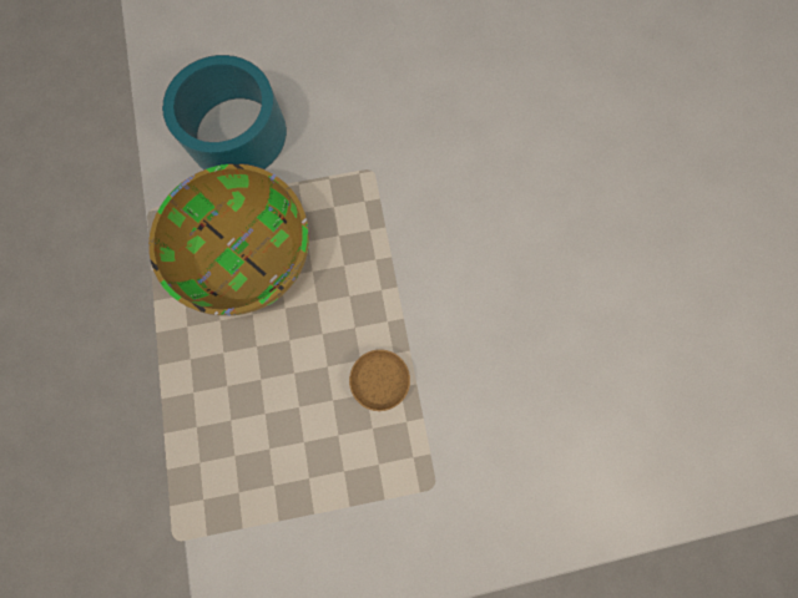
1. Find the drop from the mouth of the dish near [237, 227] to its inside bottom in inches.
about 1.5in
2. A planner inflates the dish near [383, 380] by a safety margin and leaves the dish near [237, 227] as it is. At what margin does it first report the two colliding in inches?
about 3.2in
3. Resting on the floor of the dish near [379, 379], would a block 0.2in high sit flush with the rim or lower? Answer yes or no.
yes
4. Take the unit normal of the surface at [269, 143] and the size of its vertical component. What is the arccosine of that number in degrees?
about 90°
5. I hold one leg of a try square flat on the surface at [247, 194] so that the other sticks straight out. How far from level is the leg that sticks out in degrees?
about 38°
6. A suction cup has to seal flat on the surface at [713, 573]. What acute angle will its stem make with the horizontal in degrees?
about 90°
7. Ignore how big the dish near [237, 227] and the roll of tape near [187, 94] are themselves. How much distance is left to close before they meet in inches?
about 0.3in
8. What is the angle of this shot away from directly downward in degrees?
about 13°
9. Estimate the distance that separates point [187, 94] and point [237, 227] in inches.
about 5.0in
